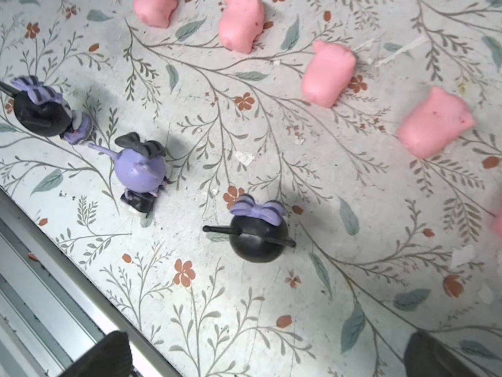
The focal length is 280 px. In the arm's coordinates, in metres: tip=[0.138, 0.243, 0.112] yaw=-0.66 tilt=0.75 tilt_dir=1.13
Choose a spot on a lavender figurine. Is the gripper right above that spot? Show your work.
Lavender figurine: at (138, 161)
Where the gripper would land: (295, 304)
Offset right in the image ≈ -0.101 m
Offset up in the image ≈ 0.090 m
Image right, in the arm's axes = (cos(yaw), sin(yaw)) = (cos(-0.66), sin(-0.66)) = (0.790, -0.613)
Image up, in the arm's axes = (-sin(yaw), cos(yaw)) = (0.613, 0.790)
Move = offset right × image right + offset up × image up = -0.101 × (0.790, -0.613) + 0.090 × (0.613, 0.790) = (-0.025, 0.133) m
New position = tip + move = (0.138, 0.243) + (-0.025, 0.133) = (0.113, 0.376) m
Distance to move = √((-0.025)² + 0.133²) = 0.135 m
Lined up (within 0.02 m)? 0.135 ≥ 0.02, so no
